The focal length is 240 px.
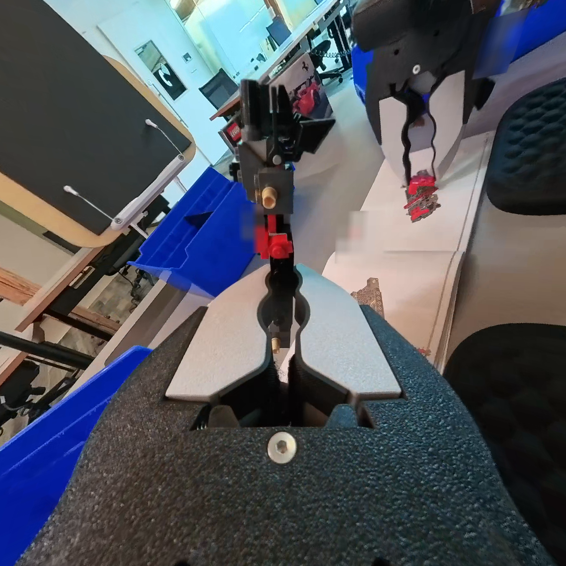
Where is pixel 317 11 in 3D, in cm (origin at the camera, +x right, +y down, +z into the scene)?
(39.3, -311.3, 271.8)

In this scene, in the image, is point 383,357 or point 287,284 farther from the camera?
point 287,284

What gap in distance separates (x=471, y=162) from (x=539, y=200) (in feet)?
0.336

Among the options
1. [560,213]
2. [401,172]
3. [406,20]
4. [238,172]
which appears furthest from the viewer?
[401,172]

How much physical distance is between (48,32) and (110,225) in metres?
0.342

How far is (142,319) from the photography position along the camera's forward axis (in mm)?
521

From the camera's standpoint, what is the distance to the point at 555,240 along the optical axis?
0.577 feet

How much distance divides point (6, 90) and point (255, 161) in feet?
1.930

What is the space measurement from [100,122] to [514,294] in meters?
0.659

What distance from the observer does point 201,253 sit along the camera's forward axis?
0.332 meters

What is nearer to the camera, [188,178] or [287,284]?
[287,284]

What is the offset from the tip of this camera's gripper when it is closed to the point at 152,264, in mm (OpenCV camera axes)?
(-258, -28, 327)

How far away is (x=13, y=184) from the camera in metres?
0.384

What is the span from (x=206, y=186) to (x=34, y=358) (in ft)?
9.848

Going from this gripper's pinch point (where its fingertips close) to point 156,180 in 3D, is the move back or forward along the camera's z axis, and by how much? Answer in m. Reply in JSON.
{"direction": "forward", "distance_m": 0.337}

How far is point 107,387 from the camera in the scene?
216 mm

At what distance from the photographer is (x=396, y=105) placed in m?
0.232

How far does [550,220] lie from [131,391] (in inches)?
11.43

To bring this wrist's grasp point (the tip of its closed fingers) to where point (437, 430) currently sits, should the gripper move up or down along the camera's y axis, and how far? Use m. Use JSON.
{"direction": "down", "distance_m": 0.043}

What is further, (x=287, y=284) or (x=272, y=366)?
(x=287, y=284)

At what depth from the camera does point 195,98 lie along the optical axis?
176.48 inches

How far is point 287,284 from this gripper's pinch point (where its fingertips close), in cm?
2.9

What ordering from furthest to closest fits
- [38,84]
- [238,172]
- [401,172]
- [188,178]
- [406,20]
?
[188,178], [38,84], [401,172], [406,20], [238,172]

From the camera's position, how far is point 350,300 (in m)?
0.097

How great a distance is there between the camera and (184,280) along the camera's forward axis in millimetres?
339

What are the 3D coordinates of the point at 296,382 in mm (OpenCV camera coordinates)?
(5, 33, 79)

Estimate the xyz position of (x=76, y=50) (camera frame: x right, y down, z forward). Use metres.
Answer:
(-0.379, -0.427, 0.436)
